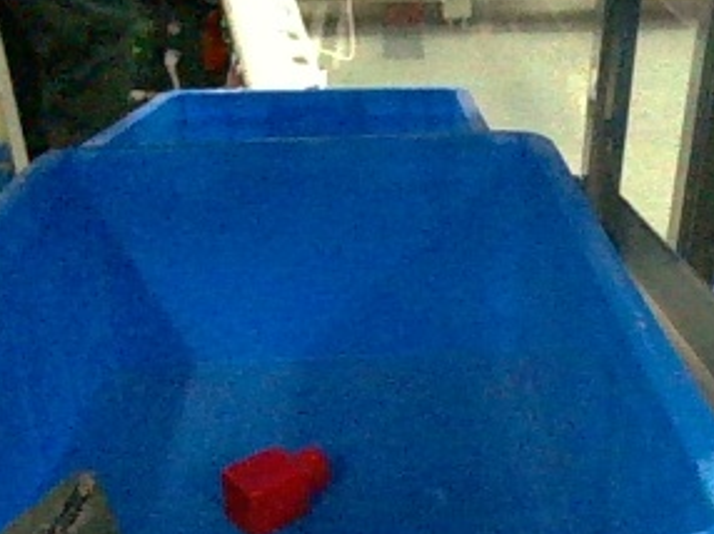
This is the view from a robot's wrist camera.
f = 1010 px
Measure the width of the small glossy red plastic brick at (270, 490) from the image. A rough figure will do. 4 cm
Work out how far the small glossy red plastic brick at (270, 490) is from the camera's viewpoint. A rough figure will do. 54 cm
